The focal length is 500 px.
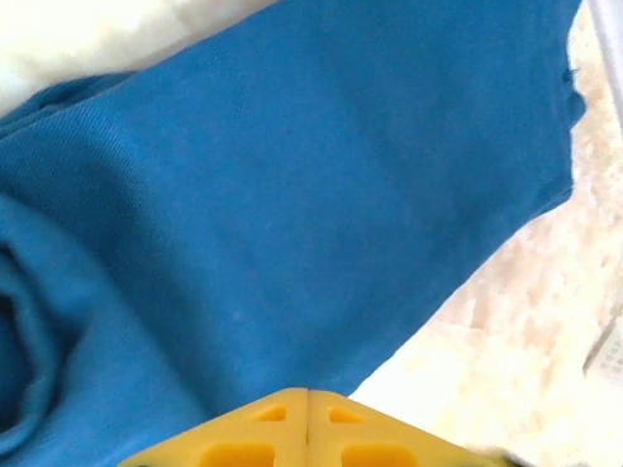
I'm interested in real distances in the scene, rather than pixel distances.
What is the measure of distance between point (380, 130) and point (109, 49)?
15.5 cm

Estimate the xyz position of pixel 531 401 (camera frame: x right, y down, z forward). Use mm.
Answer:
(231, 177, 523)

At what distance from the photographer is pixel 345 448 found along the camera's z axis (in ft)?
0.234

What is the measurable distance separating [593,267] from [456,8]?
364mm

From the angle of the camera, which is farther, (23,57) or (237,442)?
(23,57)

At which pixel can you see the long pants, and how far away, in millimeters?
[289, 204], 282 millimeters

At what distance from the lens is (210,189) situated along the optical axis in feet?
0.806

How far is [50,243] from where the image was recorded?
0.623 feet

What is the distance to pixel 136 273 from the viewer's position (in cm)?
23.1

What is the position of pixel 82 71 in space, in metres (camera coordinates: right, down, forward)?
(-0.102, -0.072, 0.219)

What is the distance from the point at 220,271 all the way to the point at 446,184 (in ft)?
0.555

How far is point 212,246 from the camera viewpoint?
0.846 feet

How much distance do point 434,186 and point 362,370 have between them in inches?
5.22

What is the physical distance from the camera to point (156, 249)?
0.235 metres

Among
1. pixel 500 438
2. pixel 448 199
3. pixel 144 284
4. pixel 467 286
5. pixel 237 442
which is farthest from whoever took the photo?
pixel 500 438

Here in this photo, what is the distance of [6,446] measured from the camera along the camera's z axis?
0.573 ft

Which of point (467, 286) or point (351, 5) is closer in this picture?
point (351, 5)

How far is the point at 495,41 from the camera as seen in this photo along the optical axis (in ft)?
1.051
